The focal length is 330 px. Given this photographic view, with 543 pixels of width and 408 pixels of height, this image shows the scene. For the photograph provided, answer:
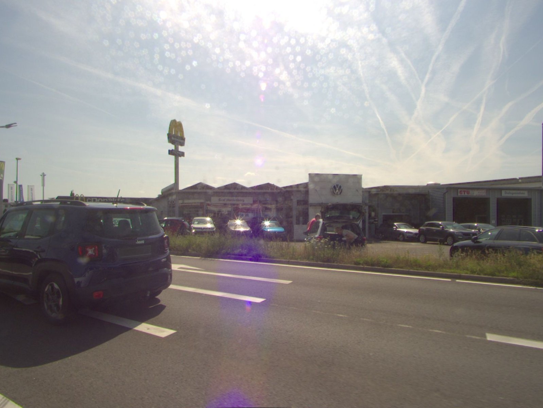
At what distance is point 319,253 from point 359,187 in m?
18.9

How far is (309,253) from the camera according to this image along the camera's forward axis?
9559 millimetres

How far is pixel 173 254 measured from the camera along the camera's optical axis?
5072 mm

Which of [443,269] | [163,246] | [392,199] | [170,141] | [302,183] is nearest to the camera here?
[163,246]

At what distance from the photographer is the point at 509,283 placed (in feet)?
22.7

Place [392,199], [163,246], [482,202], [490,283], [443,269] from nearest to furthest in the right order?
[163,246] → [490,283] → [443,269] → [392,199] → [482,202]

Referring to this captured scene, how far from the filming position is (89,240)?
4.07 meters

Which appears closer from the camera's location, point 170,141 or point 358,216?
point 358,216

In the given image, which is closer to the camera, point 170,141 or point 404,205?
point 404,205

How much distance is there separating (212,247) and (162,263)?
6002 mm

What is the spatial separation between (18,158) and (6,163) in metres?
13.1

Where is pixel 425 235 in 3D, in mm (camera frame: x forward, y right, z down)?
(24569, 10932, 2193)

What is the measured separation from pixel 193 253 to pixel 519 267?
8.54 metres

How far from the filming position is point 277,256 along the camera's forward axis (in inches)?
383

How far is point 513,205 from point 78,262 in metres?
39.9

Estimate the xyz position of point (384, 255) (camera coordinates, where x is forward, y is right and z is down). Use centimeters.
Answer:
(867, 287, 127)

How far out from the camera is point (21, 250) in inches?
183

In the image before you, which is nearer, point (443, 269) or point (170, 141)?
point (443, 269)

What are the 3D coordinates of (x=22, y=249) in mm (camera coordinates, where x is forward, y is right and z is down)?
(4632, -3642, 638)

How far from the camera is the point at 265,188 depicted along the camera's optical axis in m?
30.9

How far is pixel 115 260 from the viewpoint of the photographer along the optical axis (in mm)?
4157

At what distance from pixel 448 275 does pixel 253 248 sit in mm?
5276

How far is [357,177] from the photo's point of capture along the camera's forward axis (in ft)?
89.1
